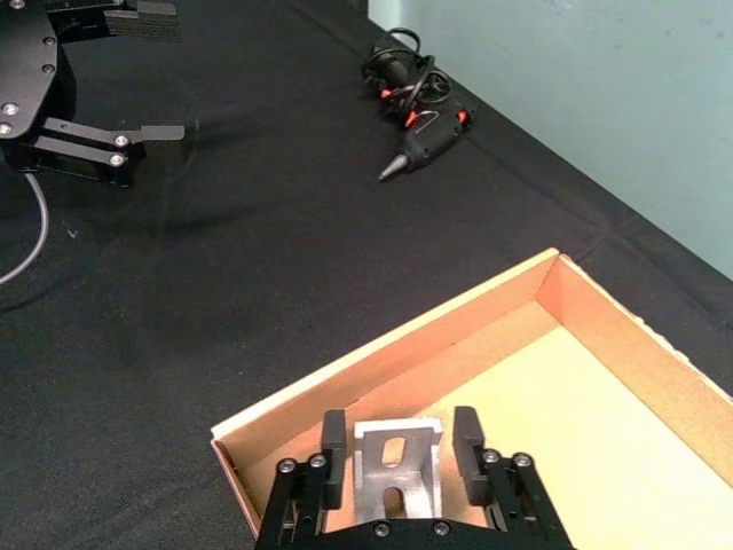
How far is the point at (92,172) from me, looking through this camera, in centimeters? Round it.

20cm

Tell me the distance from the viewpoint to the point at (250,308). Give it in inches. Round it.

10in

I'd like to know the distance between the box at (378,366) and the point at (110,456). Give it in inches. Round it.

5in

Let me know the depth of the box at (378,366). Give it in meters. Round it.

0.22m

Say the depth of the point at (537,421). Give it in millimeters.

230mm

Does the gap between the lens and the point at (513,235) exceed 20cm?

Yes

